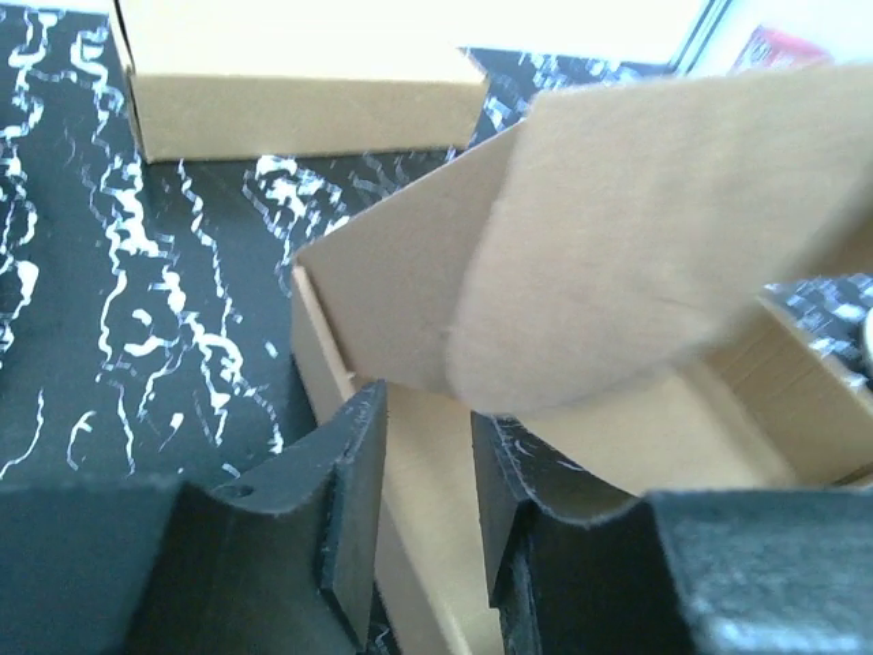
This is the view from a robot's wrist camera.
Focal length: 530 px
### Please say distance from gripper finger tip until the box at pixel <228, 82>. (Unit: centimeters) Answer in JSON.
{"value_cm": 29.7}

